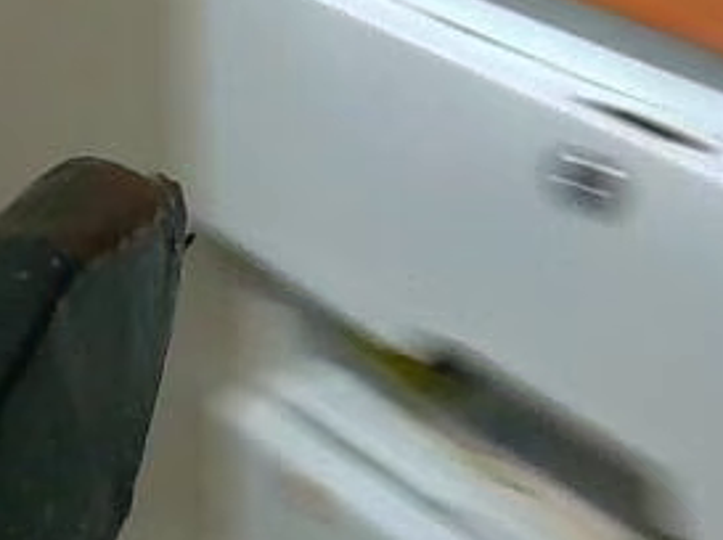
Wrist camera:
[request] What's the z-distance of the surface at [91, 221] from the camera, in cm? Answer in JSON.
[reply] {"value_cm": 8.0}
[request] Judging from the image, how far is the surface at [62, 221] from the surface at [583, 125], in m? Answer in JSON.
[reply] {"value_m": 0.210}
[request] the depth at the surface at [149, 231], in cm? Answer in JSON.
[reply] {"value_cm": 8.7}
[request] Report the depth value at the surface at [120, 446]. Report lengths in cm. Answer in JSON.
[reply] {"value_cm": 8.8}
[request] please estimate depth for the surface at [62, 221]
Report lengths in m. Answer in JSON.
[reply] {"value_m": 0.079}
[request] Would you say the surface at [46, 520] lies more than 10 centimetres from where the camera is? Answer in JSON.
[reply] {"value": false}
